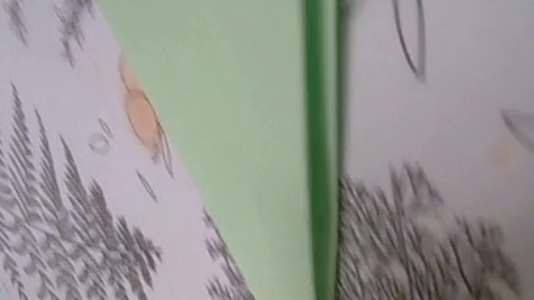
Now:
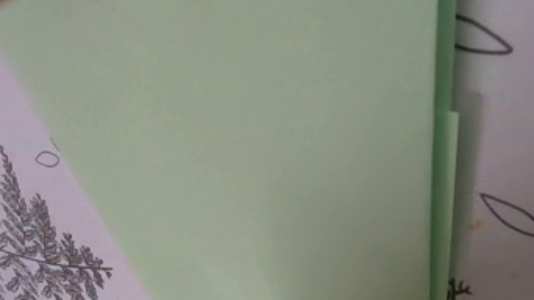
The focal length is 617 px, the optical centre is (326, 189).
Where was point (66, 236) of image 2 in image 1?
[120, 220]
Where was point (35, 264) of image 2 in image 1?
[99, 254]
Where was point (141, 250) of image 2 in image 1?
[183, 227]
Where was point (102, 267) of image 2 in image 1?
[152, 249]
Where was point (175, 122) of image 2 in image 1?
[200, 85]
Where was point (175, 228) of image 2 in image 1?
[210, 199]
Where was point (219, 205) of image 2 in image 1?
[246, 167]
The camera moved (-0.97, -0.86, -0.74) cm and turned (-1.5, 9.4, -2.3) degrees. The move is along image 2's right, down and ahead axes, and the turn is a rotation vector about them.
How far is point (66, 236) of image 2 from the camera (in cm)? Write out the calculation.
Same point in image 1: (120, 220)
Lens distortion: small
Without the rotation = (120, 220) rotated by (1.5, -9.4, 2.3) degrees = (-1, 194)
Disparity in x = -1 - 66 = -67 px
Pixels from centre = -1 - 326 = -327 px
Depth = (focal length * move right - pixels from centre * move ahead) / disparity = (617 * (-0.97) - (-327) * (-0.74)) / (-67) = (-598.49 - 241.98) / (-67) = -840.47 / (-67) = 12.5 cm
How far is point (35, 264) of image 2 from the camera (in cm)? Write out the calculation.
Same point in image 1: (99, 254)
Lens distortion: small
Without the rotation = (99, 254) rotated by (1.5, -9.4, 2.3) degrees = (-26, 230)
Disparity in x = -26 - 35 = -61 px
Pixels from centre = -26 - 326 = -352 px
Depth = (focal length * move right - pixels from centre * move ahead) / disparity = (617 * (-0.97) - (-352) * (-0.74)) / (-61) = (-598.49 - 260.48) / (-61) = -858.97 / (-61) = 14.1 cm
